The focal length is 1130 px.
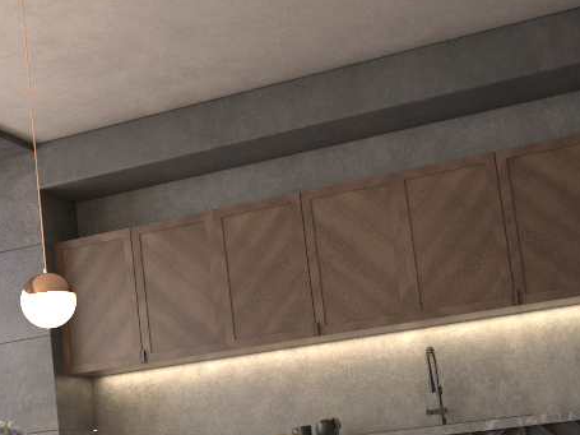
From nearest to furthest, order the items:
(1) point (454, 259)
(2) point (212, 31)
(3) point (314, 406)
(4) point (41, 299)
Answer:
(4) point (41, 299), (2) point (212, 31), (1) point (454, 259), (3) point (314, 406)

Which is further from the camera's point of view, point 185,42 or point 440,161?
point 440,161

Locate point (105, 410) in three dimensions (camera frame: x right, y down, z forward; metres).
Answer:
(-1.22, 1.27, 7.30)

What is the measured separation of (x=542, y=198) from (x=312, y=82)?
1461 millimetres

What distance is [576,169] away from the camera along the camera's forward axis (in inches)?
246

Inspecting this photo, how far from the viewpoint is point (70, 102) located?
21.7 ft

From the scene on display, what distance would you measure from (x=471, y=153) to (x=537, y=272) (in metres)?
0.93

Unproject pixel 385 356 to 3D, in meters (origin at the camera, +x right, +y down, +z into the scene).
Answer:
(0.57, 0.83, 6.75)

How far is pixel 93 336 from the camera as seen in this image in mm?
7032

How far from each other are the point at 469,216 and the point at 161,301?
6.33ft

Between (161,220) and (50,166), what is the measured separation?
0.80m

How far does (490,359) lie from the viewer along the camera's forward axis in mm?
6554

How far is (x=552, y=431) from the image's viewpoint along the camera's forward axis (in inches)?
229

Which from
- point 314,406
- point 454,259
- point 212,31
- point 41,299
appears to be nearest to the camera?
point 41,299

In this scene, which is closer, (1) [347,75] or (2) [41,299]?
(2) [41,299]

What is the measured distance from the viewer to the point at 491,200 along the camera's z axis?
6362 mm

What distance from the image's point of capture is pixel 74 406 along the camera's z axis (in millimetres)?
7082

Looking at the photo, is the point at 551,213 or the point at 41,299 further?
the point at 551,213

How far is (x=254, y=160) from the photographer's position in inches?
283

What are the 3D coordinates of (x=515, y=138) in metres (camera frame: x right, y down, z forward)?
(1.29, -0.44, 6.74)

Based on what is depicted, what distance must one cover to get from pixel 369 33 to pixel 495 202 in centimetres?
115

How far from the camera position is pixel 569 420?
5.78m

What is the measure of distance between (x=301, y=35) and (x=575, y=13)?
4.76 feet
